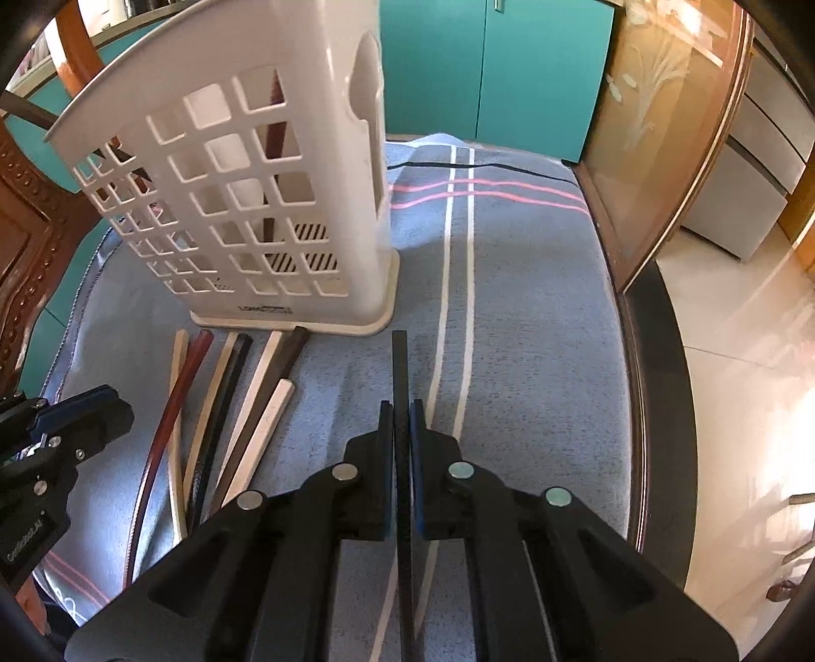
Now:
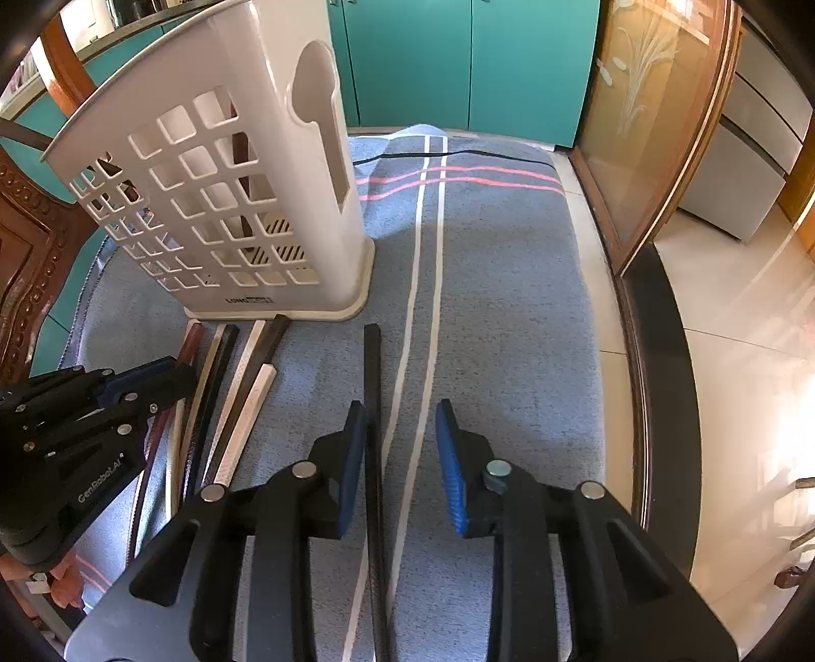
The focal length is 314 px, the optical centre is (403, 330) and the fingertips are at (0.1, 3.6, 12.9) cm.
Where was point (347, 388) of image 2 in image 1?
[373, 408]
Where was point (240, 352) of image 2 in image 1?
[254, 363]
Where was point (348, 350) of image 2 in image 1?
[373, 367]
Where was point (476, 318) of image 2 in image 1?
[510, 340]
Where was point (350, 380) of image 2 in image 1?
[376, 399]
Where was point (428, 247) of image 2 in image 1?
[457, 262]
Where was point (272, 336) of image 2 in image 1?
[290, 349]
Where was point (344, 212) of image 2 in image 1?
[379, 220]
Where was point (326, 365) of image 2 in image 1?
[350, 383]
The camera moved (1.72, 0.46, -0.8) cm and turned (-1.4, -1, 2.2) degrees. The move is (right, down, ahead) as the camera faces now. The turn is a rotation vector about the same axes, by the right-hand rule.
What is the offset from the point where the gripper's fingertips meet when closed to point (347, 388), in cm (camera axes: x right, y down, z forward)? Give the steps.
Match in image 1: (373, 408)
Lens distortion: small
Corrected for the turn = (373, 408) rotated by (1.4, 1, -2.2) degrees = (382, 401)
Disparity in x = 382 − 347 = 35 px
Pixels from centre = 382 − 403 = -21 px
Depth = (focal length × move right − pixels from centre × move ahead) ÷ disparity = (314 × 1.72 − (-21) × (-0.8)) ÷ 35 = (540.08 − 16.8) ÷ 35 = 523.28 ÷ 35 = 15.0 cm
Right of the camera = (x − centre x) × depth ÷ focal length = (347 − 403) × 15.0 ÷ 314 = -2.7 cm
Down from the camera = (y − centre y) × depth ÷ focal length = (388 − 330) × 15.0 ÷ 314 = 2.8 cm
Offset = (right, down, depth) − fingertips = (-2.7, 2.8, 15.0) − (0.1, 3.6, 12.9) = (-2.8, -0.8, 2.1) cm
Between the fingers? no
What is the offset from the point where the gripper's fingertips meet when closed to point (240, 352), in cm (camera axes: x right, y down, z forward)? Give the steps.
Match in image 1: (254, 363)
Lens distortion: too large to triangulate
Estimated depth ≈ 16.1 cm
Right of the camera ≈ -9.2 cm
Down from the camera ≈ 1.2 cm
Offset = (right, down, depth) − fingertips = (-9.2, 1.2, 16.1) − (0.1, 3.6, 12.9) = (-9.3, -2.4, 3.2) cm
Between the fingers? no
